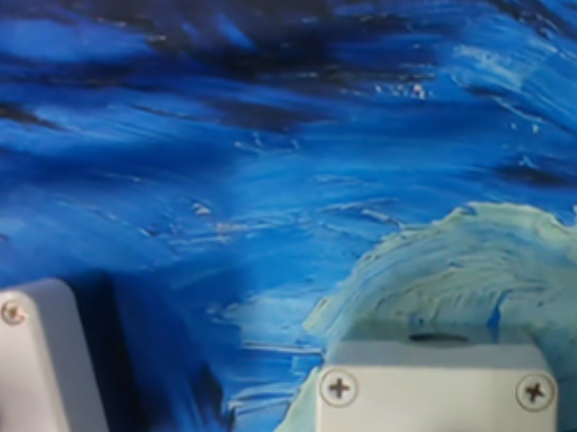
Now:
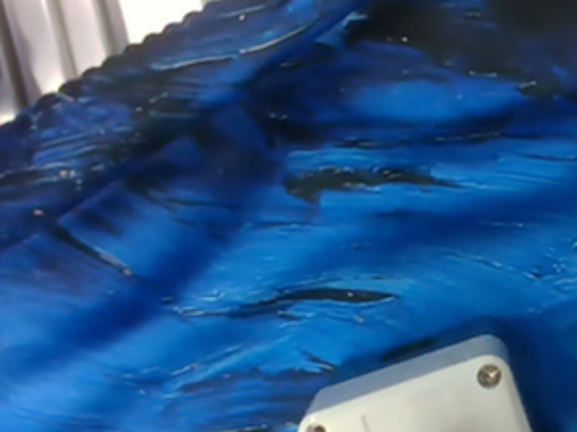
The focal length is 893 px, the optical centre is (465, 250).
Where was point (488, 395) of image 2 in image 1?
[11, 332]
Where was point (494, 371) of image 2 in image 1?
[19, 309]
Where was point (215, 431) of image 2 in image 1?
out of view
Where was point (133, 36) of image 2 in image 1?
out of view
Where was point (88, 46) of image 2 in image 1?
out of view
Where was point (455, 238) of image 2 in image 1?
[67, 185]
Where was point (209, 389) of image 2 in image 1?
out of view
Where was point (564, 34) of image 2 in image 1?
out of view
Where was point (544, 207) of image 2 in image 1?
[161, 164]
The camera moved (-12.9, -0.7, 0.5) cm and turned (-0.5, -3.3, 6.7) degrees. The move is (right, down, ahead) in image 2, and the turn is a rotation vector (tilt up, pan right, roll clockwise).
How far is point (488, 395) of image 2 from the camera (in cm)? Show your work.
Match in image 1: (11, 332)
Lens distortion: small
With the camera's turn undone = (11, 332) rotated by (0.5, 3.3, -6.7) degrees = (86, 370)
Shift in x = 86 - 488 = -402 px
Pixels from centre = 86 - 465 = -379 px
Depth = (focal length × move right - pixels from centre × move ahead) / shift = (893 × (-12.9) - (-379) × 0.5) / (-402) = (-11519.7 - (-189.5)) / (-402) = -11330.2 / (-402) = 28.2 cm
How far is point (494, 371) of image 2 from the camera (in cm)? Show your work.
Match in image 1: (19, 309)
Lens distortion: small
With the camera's turn undone = (19, 309) rotated by (0.5, 3.3, -6.7) degrees = (91, 347)
Shift in x = 91 - 494 = -403 px
Pixels from centre = 91 - 465 = -374 px
Depth = (focal length × move right - pixels from centre × move ahead) / shift = (893 × (-12.9) - (-374) × 0.5) / (-403) = (-11519.7 - (-187)) / (-403) = -11332.7 / (-403) = 28.1 cm
